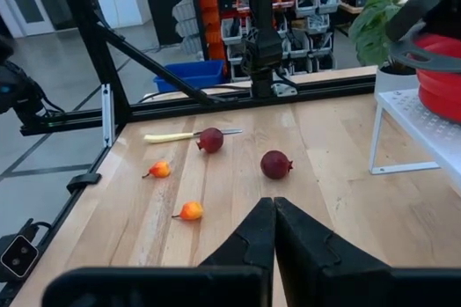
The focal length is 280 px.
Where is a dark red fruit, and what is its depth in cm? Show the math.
Location: (275, 164)
Edges: (265, 154), (285, 175)
Apparent size = √((285 − 265)² + (175 − 154)²) = 29 px
Real size ≈ 4.8 cm
Depth = focal length × real size ÷ apparent size = 280 × 4.8 ÷ 29 = 46.3 cm
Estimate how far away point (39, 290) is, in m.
0.359
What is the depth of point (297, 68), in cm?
234.3
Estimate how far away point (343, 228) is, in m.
0.383
